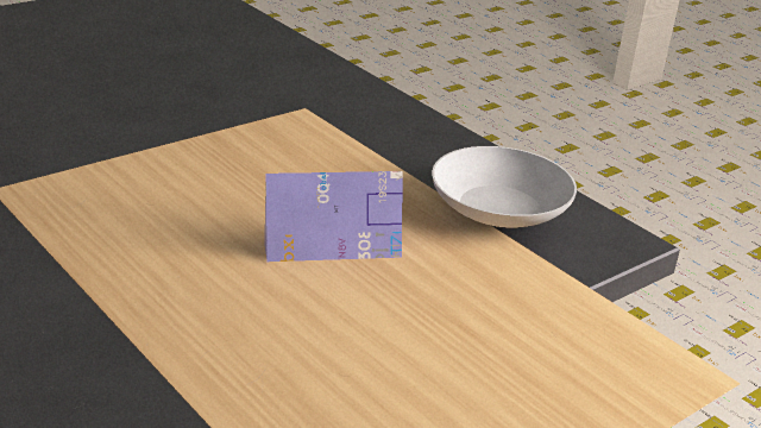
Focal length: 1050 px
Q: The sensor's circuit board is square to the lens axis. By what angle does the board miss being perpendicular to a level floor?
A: 30 deg
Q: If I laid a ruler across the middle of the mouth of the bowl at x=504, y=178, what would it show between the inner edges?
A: 129 mm
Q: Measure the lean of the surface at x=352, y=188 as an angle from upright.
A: 22 deg
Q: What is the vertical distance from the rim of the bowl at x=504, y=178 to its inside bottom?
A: 28 mm
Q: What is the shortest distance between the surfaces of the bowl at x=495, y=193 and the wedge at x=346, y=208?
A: 50 mm
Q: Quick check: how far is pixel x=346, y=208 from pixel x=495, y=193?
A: 180 mm
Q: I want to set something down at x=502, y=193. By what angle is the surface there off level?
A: 0 deg
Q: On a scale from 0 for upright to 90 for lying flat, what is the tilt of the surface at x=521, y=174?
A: 51 deg
